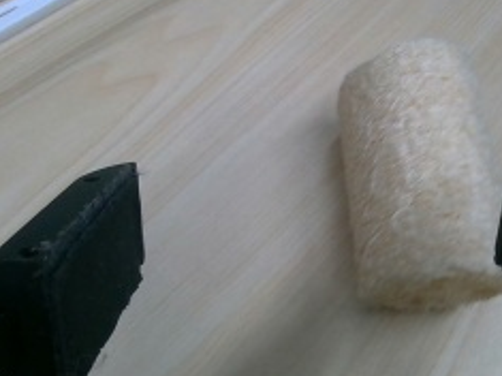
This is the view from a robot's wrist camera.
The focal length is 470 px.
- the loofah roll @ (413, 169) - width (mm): 47
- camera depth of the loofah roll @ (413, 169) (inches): 5.2
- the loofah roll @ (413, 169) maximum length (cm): 8.5
